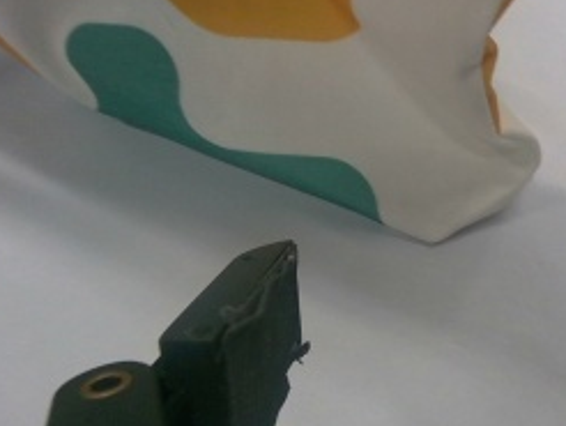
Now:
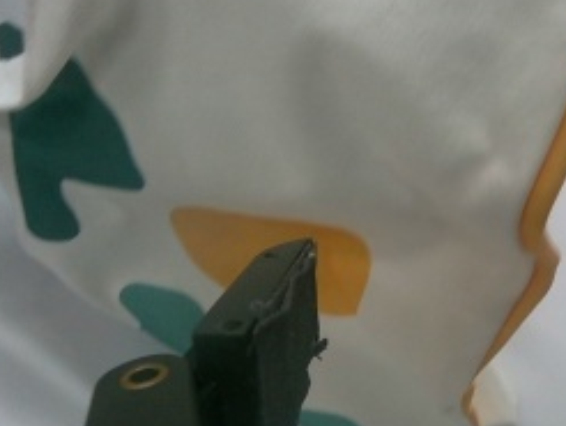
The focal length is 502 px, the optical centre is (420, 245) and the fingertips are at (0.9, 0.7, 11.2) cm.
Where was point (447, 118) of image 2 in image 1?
out of view
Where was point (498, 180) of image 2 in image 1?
out of view
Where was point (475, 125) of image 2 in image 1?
out of view
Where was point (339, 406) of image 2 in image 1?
[330, 150]
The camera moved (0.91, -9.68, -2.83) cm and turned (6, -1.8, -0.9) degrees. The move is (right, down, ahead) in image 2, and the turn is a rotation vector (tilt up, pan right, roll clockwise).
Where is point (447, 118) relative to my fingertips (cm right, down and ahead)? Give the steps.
In image 1: out of view, so can't triangulate
Estimated depth ~ 12.3 cm
Right of the camera = (x - centre x) * depth / focal length = (447 - 420) * 12.3 / 502 = 0.7 cm
Down from the camera = (y - centre y) * depth / focal length = (118 - 245) * 12.3 / 502 = -3.1 cm
Offset = (right, down, depth) - fingertips = (0.7, -3.1, 12.3) - (0.9, 0.7, 11.2) = (-0.2, -3.8, 1.1) cm
Is that point where the fingertips would close? no
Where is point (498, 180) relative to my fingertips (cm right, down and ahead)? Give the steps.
In image 1: out of view, so can't triangulate
Estimated depth ~ 12.5 cm
Right of the camera = (x - centre x) * depth / focal length = (498 - 420) * 12.5 / 502 = 1.9 cm
Down from the camera = (y - centre y) * depth / focal length = (180 - 245) * 12.5 / 502 = -1.6 cm
Offset = (right, down, depth) - fingertips = (1.9, -1.6, 12.5) - (0.9, 0.7, 11.2) = (1.0, -2.3, 1.3) cm
Is that point where the fingertips would close? no
